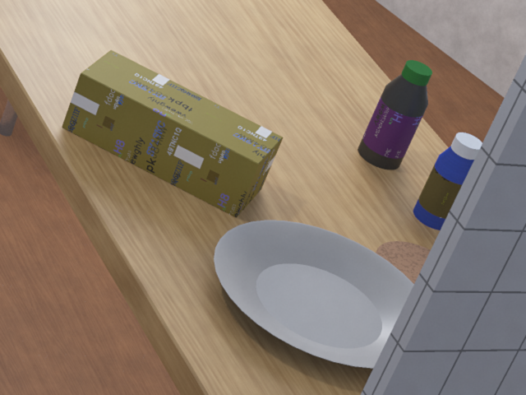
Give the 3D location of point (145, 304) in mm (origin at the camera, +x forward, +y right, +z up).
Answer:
(1606, -103, -93)

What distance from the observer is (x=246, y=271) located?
1679mm

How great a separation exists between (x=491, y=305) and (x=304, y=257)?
47.0 centimetres

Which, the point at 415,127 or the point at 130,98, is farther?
the point at 415,127

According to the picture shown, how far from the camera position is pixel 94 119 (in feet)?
5.838

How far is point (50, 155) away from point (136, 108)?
0.316ft

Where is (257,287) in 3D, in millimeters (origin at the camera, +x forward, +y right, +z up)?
(1671, -5, -82)

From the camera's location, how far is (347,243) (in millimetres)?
1765

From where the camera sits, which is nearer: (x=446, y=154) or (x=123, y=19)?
(x=446, y=154)

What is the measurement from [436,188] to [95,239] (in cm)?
38.1

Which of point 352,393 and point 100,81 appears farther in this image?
point 100,81

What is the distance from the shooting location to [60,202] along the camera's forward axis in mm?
3445

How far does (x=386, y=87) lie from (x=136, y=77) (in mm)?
293

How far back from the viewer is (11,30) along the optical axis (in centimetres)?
192.8

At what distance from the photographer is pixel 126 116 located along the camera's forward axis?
1.766 metres

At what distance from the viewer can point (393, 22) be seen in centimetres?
472.4

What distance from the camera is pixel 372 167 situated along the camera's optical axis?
6.425 ft
